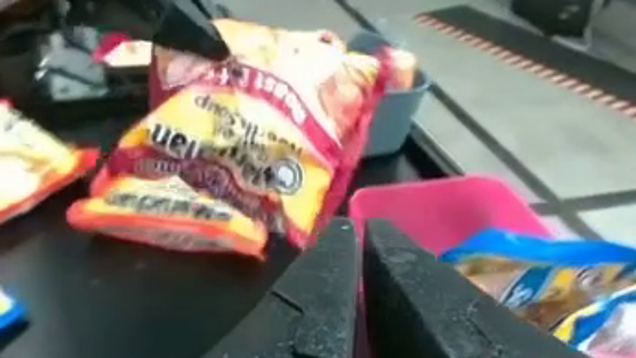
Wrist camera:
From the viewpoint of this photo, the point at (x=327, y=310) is 0.071 meters away.
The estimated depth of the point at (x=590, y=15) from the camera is 3.443 meters.
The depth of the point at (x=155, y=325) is 0.391 meters.
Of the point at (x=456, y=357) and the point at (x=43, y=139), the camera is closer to the point at (x=456, y=357).
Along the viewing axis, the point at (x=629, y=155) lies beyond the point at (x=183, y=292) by 1.995 meters.
